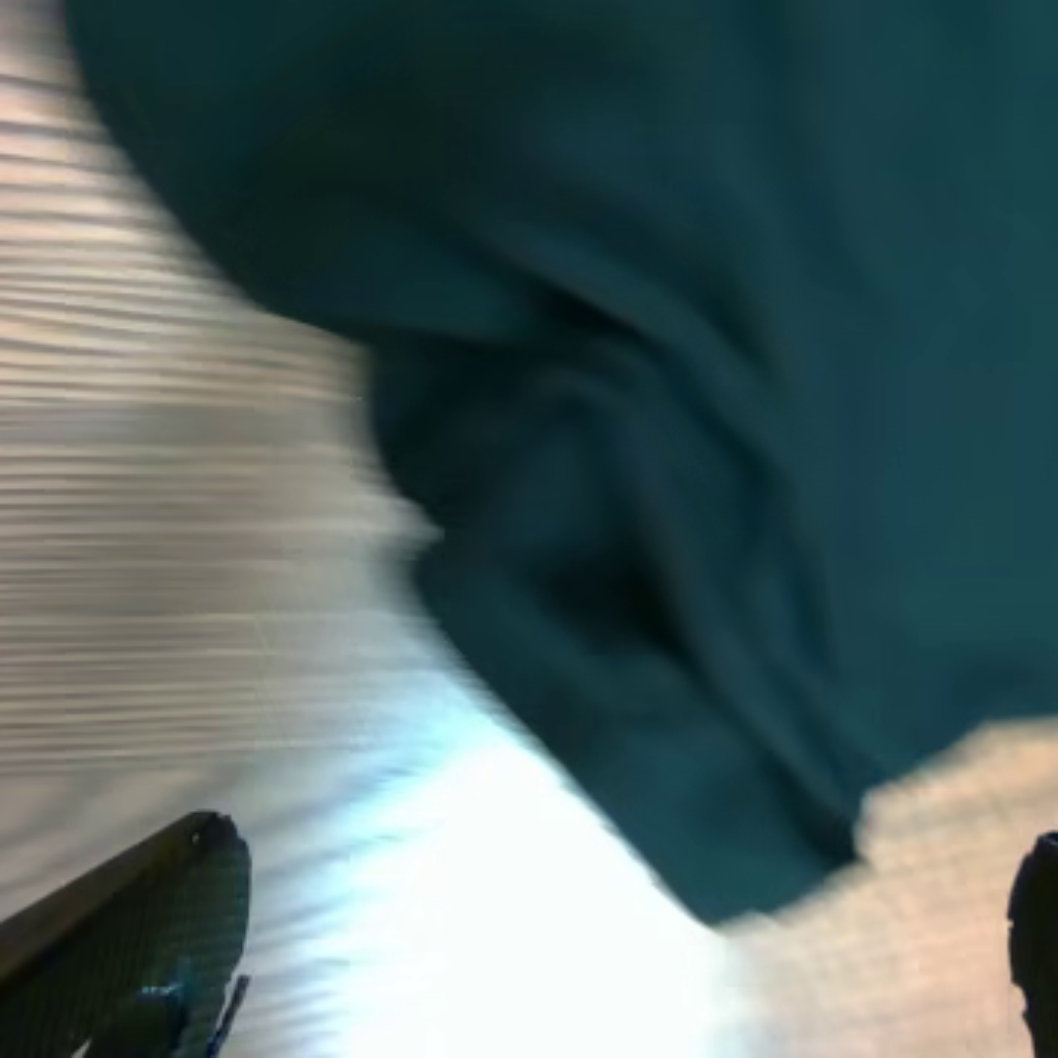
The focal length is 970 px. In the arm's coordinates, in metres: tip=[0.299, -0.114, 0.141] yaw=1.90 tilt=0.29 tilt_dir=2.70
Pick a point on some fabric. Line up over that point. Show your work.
Fabric: pixel (967, 333)
Going straight down, the gripper lands at: (509, 520)
Error right in the image ≈ 0.119 m
Error up in the image ≈ 0.045 m
Image right, in the arm's axes = (cos(yaw), sin(yaw)) = (cos(1.90), sin(1.90)) = (-0.323, 0.946)
Image up, in the arm's axes = (-sin(yaw), cos(yaw)) = (-0.946, -0.323)
Move = error right × image right + error up × image up = 0.119 × (-0.323, 0.946) + 0.045 × (-0.946, -0.323) = (-0.081, 0.098) m
Goal = tip + move = (0.299, -0.114) + (-0.081, 0.098) = (0.218, -0.016) m
Length of the move = √((-0.081)² + 0.098²) = 0.127 m
Lined up before the move (within 0.02 m)? 0.127 ≥ 0.02, so no
